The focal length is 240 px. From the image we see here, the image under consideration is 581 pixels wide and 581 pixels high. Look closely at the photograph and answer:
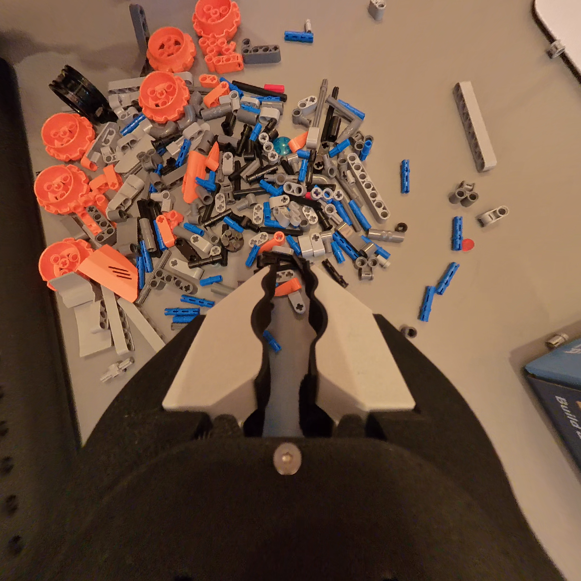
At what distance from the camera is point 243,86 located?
7.65 inches

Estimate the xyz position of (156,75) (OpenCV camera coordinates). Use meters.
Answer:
(-0.103, -0.166, 0.188)

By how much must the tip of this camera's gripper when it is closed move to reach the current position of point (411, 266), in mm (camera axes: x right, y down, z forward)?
(83, -2, 16)

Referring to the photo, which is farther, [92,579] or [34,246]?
[34,246]

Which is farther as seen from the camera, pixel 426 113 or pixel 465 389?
pixel 426 113

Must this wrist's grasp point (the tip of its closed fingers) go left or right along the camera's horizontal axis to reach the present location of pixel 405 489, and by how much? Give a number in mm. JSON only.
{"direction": "right", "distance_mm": 21}

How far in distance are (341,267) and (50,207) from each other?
224mm

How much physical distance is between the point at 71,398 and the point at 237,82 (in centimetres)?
26.7

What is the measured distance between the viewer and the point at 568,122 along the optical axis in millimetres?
175

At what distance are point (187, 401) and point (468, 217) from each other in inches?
7.94

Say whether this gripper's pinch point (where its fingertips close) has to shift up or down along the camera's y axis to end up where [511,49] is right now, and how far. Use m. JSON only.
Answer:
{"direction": "up", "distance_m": 0.170}

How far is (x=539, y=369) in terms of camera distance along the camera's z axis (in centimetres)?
14.1

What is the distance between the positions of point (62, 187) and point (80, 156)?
3.0 centimetres

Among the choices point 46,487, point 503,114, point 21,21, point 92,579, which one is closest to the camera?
point 92,579

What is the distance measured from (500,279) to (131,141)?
291mm

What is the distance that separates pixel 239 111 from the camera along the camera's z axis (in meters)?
0.187

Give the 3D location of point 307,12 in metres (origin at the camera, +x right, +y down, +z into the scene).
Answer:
(0.014, -0.235, 0.206)

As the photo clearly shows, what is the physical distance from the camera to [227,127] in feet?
0.625

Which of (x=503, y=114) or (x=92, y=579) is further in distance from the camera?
(x=503, y=114)

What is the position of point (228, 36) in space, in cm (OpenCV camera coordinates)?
(-5.1, -20.9, 20.0)

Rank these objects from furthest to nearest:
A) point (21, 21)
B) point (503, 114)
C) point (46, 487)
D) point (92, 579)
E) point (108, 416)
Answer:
point (21, 21), point (503, 114), point (46, 487), point (108, 416), point (92, 579)

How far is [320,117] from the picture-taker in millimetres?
187

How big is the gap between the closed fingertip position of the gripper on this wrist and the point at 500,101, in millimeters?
202

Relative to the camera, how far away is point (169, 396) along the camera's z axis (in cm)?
6.5

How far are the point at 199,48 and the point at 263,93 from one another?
77 mm

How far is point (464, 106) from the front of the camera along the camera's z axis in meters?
0.177

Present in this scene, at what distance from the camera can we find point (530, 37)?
0.188 meters
